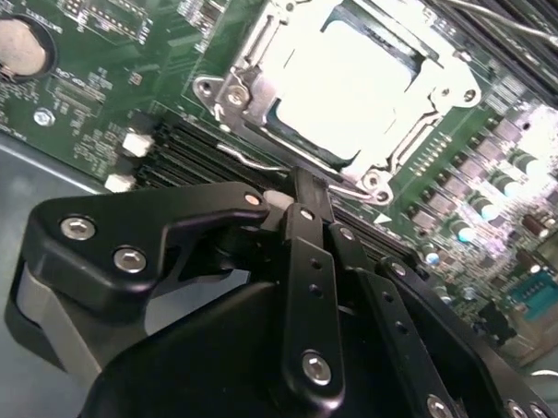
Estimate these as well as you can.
The difference in camera distance, the spot at 514,144 minus the spot at 335,254, is 5.2 cm.
The spot at 514,144 and the spot at 463,292 are 8.9 cm apart.
The spot at 471,198 and the spot at 552,301 are 8.0 cm apart.
Between the spot at 383,116 and the spot at 552,301, the one lying at greater depth is the spot at 552,301.
The actual distance between the spot at 335,254 and the spot at 383,116 is close to 7.0 cm.
The range from the camera to the spot at 195,125 is 15.9 cm.
The distance from the camera to the spot at 463,292 comes out to 20.9 cm.
